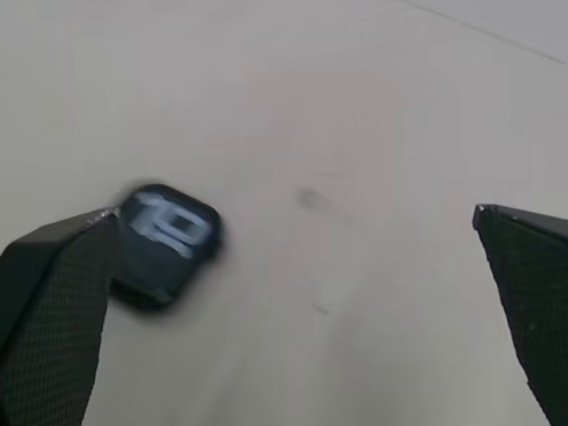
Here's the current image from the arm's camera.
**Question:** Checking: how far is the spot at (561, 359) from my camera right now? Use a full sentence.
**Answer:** From where the picture was taken, the spot at (561, 359) is about 8.0 centimeters away.

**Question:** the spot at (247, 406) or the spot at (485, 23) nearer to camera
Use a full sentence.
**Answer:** Of the spot at (247, 406) and the spot at (485, 23), nearest the camera position is the spot at (247, 406).

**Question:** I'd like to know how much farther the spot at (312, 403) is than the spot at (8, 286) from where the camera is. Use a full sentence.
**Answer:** Along the optical axis, the spot at (312, 403) lies beyond the spot at (8, 286) by 6.8 centimeters.

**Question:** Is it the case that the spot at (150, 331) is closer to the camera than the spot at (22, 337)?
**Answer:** no

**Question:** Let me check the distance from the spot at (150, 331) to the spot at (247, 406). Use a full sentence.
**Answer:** The Euclidean distance from the spot at (150, 331) to the spot at (247, 406) measures 3.1 centimeters.

